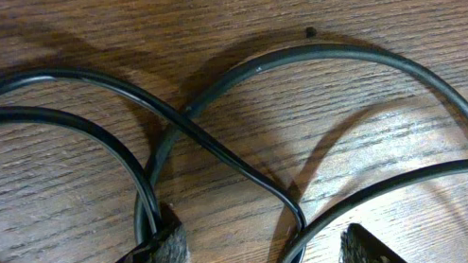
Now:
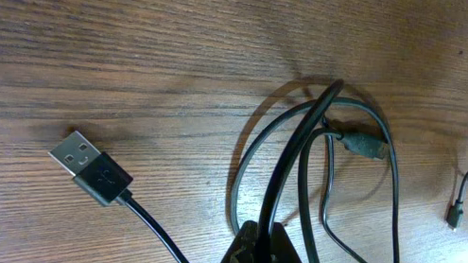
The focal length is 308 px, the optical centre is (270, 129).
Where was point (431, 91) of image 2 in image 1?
[273, 135]
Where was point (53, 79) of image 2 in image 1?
out of view
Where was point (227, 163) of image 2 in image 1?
out of view
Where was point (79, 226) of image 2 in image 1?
out of view
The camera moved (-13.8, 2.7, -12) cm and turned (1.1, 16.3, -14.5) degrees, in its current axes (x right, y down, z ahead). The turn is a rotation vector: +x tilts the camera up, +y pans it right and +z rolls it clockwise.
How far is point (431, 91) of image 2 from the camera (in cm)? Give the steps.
Same point in image 1: (273, 135)
Lens distortion: small
Without the rotation = (273, 135) rotated by (-1.1, -16.3, 14.5) degrees = (182, 130)
Shift in x = 182 - 431 = -249 px
Pixels from centre = 182 - 270 = -88 px
Depth = (focal length * move right - pixels from centre * move ahead) / shift = (308 * (-13.8) - (-88) * (-12)) / (-249) = (-4250.4 - 1056) / (-249) = -5306.4 / (-249) = 21.3 cm
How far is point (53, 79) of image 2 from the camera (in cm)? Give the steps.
Same point in image 1: out of view, so can't triangulate
Depth by eye ~ 10.7 cm
